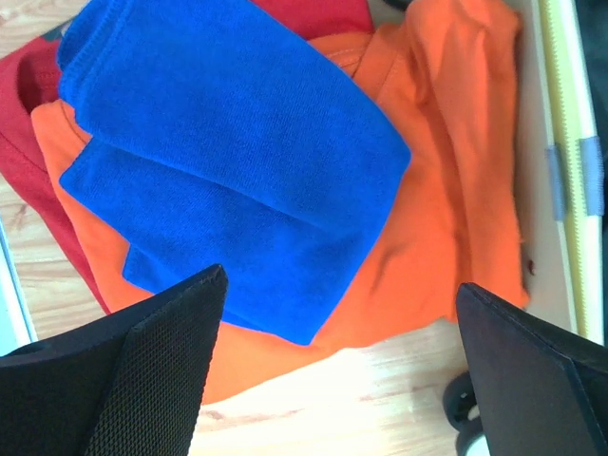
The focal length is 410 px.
the blue cloth located at x=238, y=166 lateral side vs the fingertips	left
lateral correction for the orange T-shirt located at x=431, y=66	right
the red garment located at x=17, y=83 left-right offset from the gripper axis	left: 0.19m
forward reach from the gripper tips to the orange T-shirt located at x=431, y=66	0.12m
